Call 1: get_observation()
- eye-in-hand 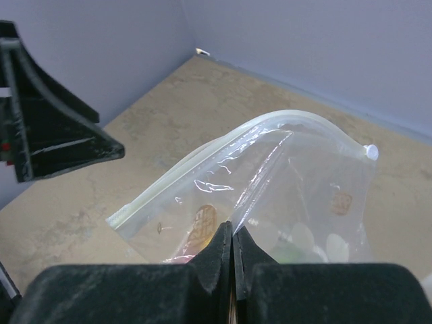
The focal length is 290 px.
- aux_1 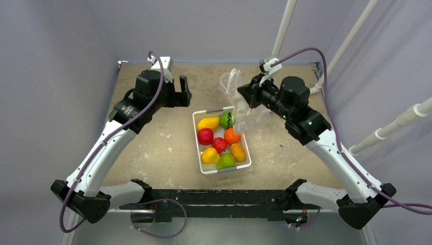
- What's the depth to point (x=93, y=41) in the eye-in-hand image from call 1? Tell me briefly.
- Maybe 715 mm.
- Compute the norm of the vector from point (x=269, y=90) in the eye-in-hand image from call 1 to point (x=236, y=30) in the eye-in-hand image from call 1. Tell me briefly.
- ~182 mm
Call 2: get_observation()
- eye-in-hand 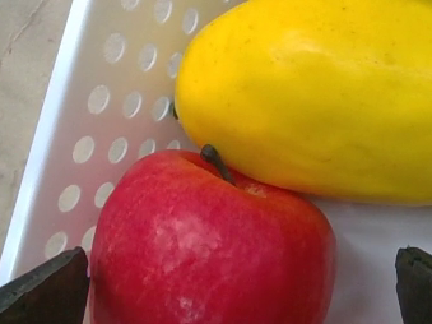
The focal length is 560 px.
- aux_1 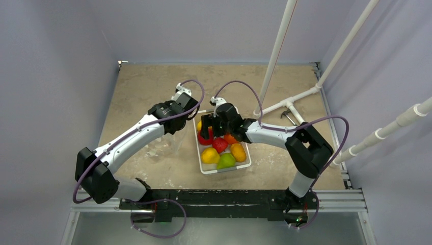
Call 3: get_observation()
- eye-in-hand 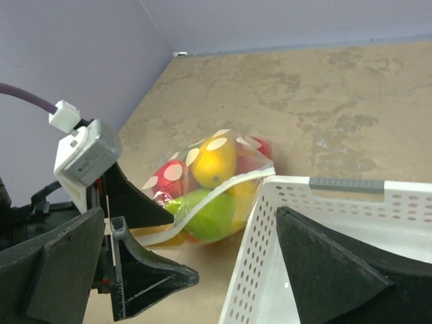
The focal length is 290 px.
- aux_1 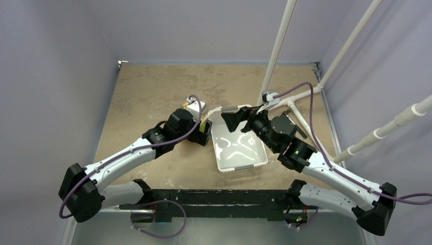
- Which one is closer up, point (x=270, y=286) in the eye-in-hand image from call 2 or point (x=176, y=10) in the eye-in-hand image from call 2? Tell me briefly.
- Point (x=270, y=286) in the eye-in-hand image from call 2 is nearer.
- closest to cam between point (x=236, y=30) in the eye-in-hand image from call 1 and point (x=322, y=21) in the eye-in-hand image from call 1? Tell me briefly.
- Going with point (x=322, y=21) in the eye-in-hand image from call 1.
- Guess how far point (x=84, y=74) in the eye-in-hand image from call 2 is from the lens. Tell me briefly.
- 149 mm from the camera.
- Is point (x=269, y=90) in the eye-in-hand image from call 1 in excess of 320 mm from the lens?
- Yes.
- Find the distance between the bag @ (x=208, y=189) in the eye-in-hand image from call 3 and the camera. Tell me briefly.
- About 386 mm from the camera.
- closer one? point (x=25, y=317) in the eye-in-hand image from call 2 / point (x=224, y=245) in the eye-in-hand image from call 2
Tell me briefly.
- Point (x=25, y=317) in the eye-in-hand image from call 2 is closer to the camera.
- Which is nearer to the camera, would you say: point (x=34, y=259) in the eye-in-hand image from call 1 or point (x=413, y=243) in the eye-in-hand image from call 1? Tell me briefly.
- Point (x=413, y=243) in the eye-in-hand image from call 1 is in front.
